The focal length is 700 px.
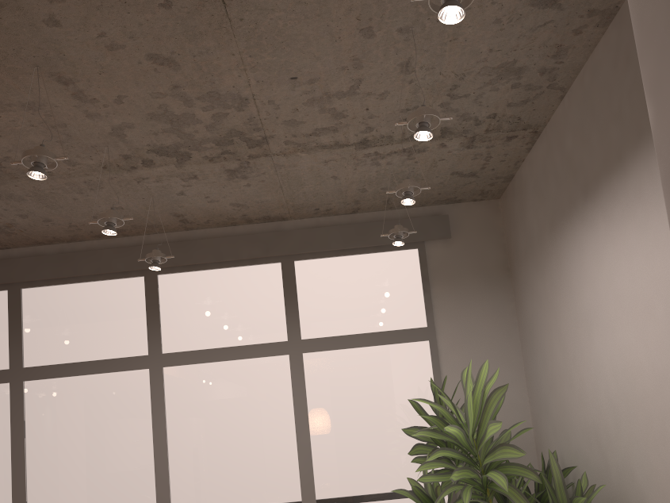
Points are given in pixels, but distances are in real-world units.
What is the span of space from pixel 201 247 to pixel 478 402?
103 inches

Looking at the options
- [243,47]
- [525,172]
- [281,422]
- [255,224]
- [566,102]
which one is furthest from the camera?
[255,224]

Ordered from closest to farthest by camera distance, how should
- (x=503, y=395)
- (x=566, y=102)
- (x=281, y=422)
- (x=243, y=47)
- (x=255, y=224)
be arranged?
(x=243, y=47) < (x=503, y=395) < (x=566, y=102) < (x=281, y=422) < (x=255, y=224)

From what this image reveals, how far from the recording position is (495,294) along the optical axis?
510cm

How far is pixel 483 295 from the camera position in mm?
5103

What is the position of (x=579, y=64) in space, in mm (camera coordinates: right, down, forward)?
(1148, -872, 3366)

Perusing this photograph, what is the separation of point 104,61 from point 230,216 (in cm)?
218

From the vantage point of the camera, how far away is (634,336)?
3011 millimetres

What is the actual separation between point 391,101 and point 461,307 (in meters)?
2.02

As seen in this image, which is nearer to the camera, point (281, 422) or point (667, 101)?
point (667, 101)

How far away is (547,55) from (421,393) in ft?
8.39

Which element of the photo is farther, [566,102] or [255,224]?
[255,224]

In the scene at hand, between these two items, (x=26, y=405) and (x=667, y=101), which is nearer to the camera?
(x=667, y=101)

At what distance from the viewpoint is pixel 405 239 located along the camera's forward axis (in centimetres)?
517

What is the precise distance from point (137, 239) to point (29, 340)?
1073 millimetres

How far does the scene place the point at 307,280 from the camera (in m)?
5.16

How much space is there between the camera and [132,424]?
16.2ft

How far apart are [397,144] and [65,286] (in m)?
2.75

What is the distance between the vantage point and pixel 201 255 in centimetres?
519

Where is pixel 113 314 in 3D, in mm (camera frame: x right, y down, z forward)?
(-1629, 466, 5142)

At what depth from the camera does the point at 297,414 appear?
16.1 feet

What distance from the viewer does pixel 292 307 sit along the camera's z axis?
5111 millimetres

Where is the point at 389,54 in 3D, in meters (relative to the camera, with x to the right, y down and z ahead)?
(0.24, -0.85, 3.11)
